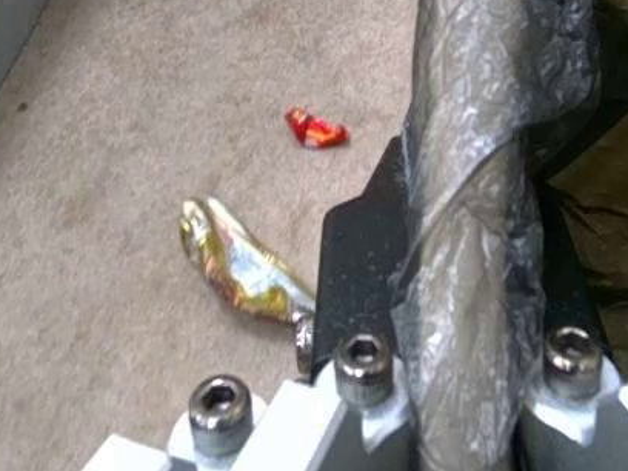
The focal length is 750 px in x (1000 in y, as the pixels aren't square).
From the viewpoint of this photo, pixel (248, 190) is 74.1 centimeters away.
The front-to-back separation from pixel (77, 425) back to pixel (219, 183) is 13.2 centimeters.
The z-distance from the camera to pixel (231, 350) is 63.5 centimeters.
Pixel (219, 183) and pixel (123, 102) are 17.8 centimeters apart.
